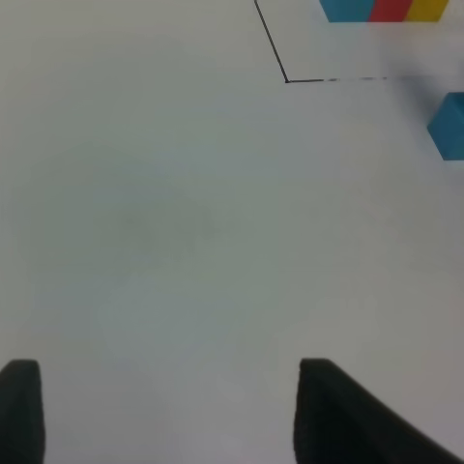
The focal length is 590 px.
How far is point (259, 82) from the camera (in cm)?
54.6
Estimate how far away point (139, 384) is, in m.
0.37
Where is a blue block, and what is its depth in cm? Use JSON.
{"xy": [446, 128], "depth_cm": 50.3}
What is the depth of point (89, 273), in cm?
41.1
